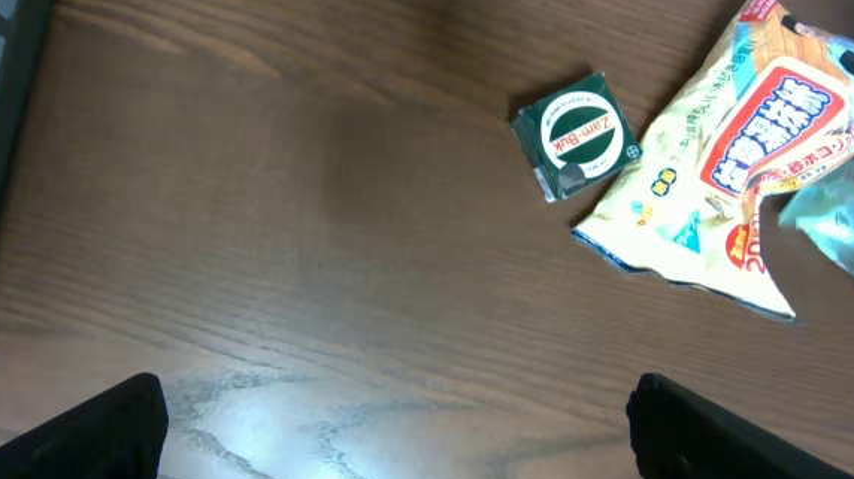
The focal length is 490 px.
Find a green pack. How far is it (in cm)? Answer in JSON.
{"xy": [571, 127], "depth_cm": 30.4}
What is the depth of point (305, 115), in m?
0.31
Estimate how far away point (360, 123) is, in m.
0.31
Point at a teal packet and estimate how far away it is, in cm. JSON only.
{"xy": [826, 212], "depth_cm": 33.9}
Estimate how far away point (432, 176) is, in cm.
31.7
